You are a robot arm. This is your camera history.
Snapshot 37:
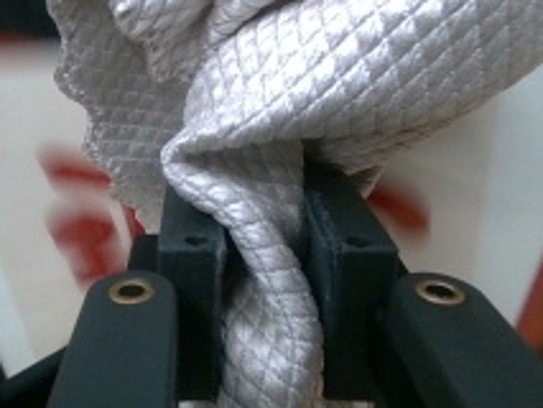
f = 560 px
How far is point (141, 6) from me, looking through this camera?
around 2.9 inches
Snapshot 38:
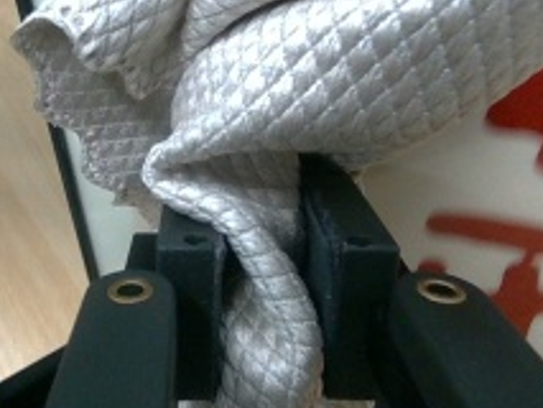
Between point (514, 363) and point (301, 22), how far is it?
around 1.9 inches
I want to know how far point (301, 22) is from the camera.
around 2.9 inches
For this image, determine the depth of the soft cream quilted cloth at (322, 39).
around 2.9 inches
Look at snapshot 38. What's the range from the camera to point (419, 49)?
around 2.9 inches
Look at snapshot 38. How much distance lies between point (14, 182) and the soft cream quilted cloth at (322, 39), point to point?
around 6.7 inches
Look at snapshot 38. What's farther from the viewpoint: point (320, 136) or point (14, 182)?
point (14, 182)
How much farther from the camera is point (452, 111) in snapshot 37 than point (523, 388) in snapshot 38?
1.0 inches
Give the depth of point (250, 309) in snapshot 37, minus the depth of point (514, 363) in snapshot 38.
0.9 inches
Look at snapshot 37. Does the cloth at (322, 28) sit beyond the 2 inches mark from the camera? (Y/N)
Y
